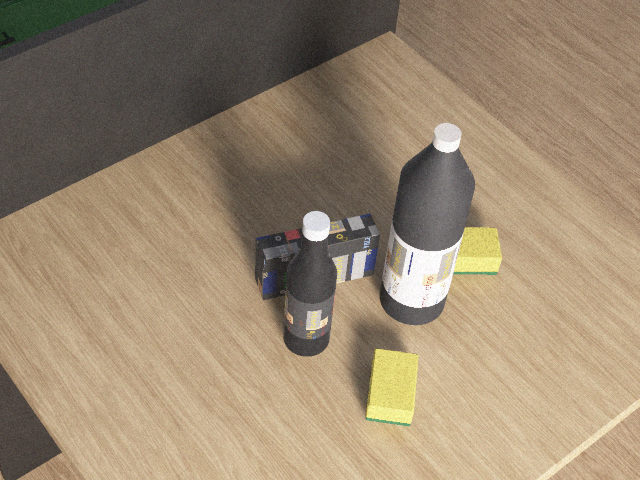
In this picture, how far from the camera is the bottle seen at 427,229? Roughly 1.23 m
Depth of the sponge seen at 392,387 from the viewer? Roughly 1.28 m
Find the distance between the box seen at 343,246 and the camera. Roughly 1.35 m
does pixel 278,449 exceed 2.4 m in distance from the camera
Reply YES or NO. NO
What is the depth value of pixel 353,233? Roughly 1.36 m
